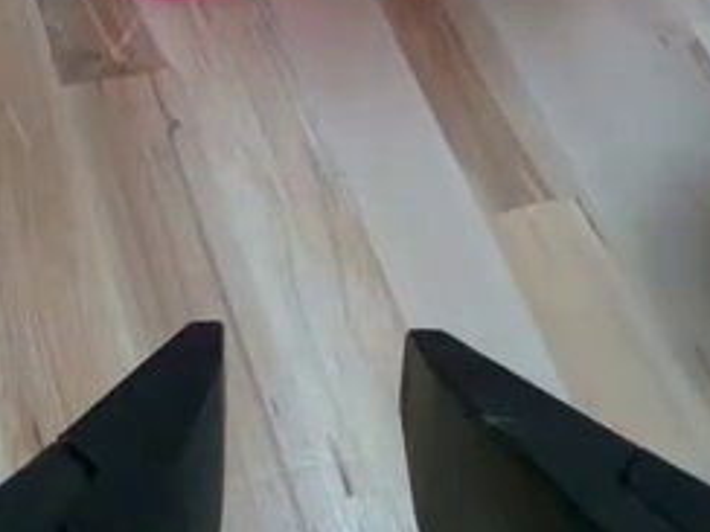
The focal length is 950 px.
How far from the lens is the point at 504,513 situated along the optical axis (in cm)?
7.9

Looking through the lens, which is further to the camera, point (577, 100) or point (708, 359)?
point (577, 100)

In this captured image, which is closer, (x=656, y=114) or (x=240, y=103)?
(x=240, y=103)

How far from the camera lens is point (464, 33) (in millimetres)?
382

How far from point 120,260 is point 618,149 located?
194 millimetres

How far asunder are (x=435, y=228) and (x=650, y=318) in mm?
79

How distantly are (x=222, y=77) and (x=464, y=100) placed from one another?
0.093 m

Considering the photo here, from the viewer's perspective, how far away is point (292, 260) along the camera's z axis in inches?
12.43

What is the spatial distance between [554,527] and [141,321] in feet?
0.775

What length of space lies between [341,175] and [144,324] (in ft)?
0.296

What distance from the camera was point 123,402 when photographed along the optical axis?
0.268 ft

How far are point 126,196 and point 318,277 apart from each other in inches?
2.74

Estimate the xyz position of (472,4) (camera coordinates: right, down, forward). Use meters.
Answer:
(0.047, -0.107, 0.391)

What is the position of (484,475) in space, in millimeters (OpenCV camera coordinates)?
(10, 17, 82)

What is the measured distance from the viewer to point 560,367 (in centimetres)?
32.4

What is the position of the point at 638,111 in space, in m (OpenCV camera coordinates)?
(0.110, -0.061, 0.385)

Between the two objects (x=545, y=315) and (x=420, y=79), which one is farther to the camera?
(x=420, y=79)

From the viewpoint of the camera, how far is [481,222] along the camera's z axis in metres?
0.342

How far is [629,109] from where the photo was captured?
385mm

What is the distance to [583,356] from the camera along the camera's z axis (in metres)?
0.328

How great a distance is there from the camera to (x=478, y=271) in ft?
1.090

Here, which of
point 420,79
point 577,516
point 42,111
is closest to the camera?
point 577,516

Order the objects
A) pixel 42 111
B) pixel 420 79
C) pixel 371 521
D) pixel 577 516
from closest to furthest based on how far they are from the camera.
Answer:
1. pixel 577 516
2. pixel 371 521
3. pixel 42 111
4. pixel 420 79
